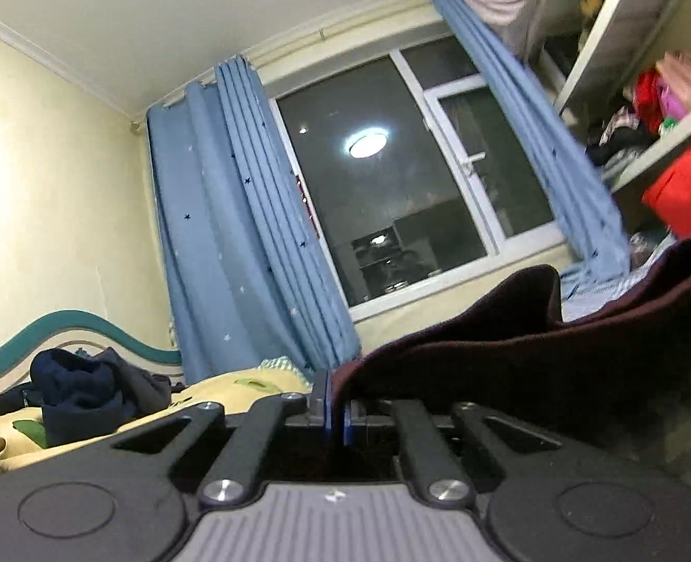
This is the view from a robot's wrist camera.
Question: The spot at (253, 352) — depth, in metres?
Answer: I'd say 1.842 metres.

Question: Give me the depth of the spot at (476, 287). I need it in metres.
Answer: Roughly 1.728 metres.

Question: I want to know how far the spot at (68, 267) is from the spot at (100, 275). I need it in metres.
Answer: I get 0.193 metres.

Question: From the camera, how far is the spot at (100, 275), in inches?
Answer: Roughly 60.0 inches from the viewpoint.

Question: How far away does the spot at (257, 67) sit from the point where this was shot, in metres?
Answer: Approximately 2.066 metres.

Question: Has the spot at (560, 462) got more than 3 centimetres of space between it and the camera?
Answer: yep

